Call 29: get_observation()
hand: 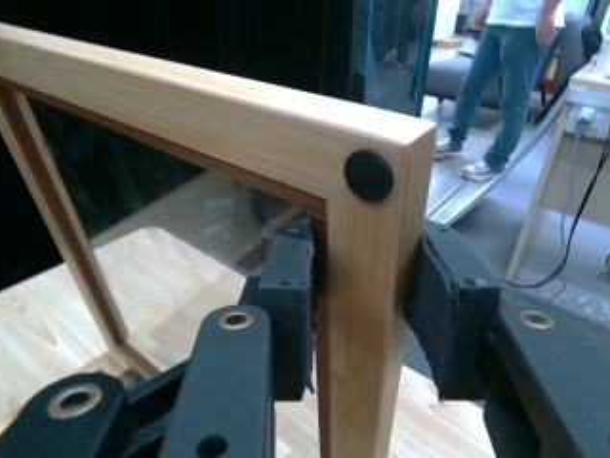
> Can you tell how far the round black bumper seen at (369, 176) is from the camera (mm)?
77 millimeters.
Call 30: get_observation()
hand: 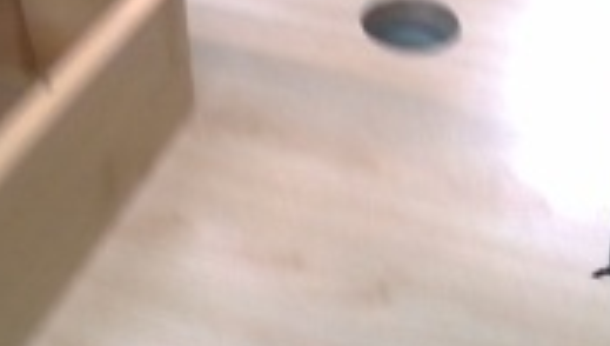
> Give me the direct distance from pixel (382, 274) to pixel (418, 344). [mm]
30 millimeters.
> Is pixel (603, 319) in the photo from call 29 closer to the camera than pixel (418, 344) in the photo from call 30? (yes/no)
No.
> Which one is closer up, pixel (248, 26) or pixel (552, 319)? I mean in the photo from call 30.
Pixel (552, 319).
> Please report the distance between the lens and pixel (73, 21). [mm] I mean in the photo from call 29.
1006 millimeters.
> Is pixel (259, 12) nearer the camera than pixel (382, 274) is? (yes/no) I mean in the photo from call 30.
No.
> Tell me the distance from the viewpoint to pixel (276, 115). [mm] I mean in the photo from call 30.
348 millimeters.
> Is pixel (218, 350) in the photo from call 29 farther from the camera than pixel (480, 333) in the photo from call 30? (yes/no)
No.
